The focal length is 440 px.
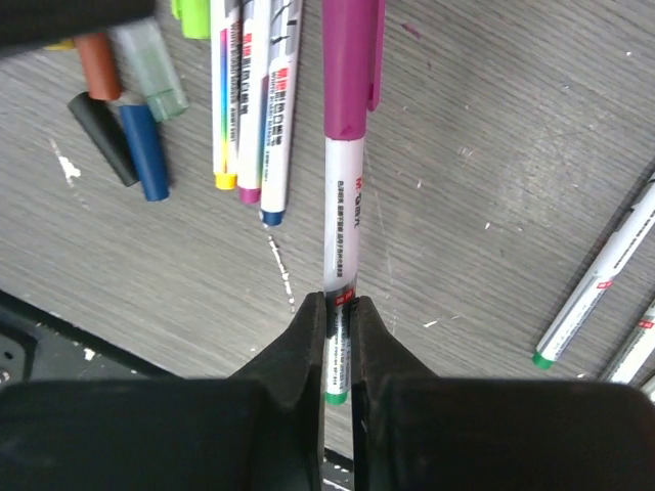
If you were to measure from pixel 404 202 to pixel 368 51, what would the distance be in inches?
3.64

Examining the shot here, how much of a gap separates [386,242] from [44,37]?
0.15 meters

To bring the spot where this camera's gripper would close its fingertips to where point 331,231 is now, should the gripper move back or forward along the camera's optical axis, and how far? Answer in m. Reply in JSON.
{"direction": "back", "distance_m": 0.023}

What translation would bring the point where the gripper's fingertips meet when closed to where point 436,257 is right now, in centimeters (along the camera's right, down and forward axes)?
(4.6, -1.5, 4.9)

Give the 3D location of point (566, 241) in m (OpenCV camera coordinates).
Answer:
(0.102, -0.002, 0.183)

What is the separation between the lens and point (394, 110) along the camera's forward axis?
174 millimetres

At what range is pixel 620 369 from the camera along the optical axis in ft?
0.64

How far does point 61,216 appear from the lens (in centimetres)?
23.1

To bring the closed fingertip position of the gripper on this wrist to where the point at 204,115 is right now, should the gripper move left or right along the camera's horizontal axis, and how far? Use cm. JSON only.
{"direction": "left", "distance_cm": 5.6}

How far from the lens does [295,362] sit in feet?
0.28

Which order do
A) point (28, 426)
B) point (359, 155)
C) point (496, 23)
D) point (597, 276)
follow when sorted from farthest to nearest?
point (597, 276) → point (496, 23) → point (359, 155) → point (28, 426)

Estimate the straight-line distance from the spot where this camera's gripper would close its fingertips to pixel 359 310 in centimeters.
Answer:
2.7

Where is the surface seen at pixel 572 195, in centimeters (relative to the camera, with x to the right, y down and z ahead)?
(9.9, -2.0, 17.3)

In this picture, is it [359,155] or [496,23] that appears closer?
[359,155]

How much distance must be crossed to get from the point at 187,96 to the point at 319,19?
0.211 feet

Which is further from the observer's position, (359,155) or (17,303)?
(17,303)

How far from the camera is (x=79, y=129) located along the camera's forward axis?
0.678 feet

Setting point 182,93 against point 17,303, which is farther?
point 17,303

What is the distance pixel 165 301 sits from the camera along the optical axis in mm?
243

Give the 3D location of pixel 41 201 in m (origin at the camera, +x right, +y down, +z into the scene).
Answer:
(-0.145, -0.023, 0.230)

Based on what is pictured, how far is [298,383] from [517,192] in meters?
0.14

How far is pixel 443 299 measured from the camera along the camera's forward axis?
0.21 metres

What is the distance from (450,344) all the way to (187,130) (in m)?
0.16

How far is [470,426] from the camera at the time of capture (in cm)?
3.2

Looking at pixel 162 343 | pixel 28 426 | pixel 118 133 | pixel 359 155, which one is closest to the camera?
pixel 28 426

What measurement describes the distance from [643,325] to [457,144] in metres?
0.12

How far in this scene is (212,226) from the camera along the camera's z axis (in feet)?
0.71
